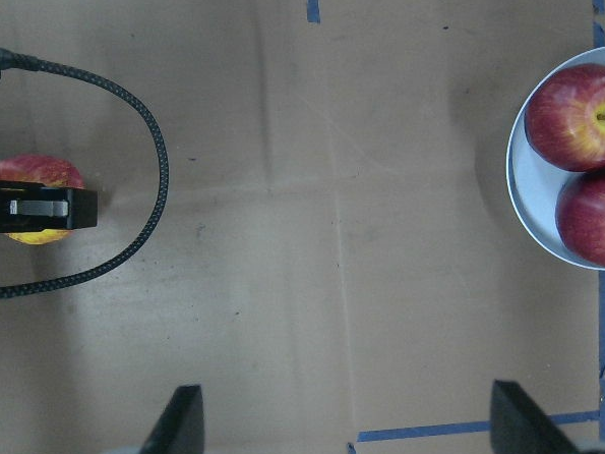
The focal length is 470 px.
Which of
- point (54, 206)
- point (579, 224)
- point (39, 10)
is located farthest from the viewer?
point (39, 10)

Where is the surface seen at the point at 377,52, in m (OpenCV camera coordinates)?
(0.063, -0.146, 0.393)

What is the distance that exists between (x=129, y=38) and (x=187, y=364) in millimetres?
288

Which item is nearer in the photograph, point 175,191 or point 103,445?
point 175,191

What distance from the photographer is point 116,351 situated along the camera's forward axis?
1.414ft

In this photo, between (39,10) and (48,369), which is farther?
(48,369)

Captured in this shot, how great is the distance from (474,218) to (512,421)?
304mm

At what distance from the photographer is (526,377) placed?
1.409 ft

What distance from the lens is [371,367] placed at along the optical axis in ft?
1.411

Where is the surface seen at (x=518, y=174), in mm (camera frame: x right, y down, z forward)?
(181, -44, 395)

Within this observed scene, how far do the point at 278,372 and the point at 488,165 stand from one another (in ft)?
0.858

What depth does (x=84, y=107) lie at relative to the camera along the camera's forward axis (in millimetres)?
403

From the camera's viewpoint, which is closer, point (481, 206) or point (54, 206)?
point (54, 206)

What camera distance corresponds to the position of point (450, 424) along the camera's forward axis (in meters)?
0.436

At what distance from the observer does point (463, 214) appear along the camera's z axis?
1.345 ft

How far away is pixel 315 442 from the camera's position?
440 millimetres

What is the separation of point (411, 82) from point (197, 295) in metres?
0.261

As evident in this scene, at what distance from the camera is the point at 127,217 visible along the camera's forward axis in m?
0.415

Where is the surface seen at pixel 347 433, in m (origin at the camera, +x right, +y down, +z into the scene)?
(0.042, 0.192, 0.439)

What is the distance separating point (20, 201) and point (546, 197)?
394 mm

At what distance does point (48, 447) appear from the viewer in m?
0.444

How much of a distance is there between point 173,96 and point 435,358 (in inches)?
12.87

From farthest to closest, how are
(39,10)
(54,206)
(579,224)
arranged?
1. (39,10)
2. (579,224)
3. (54,206)
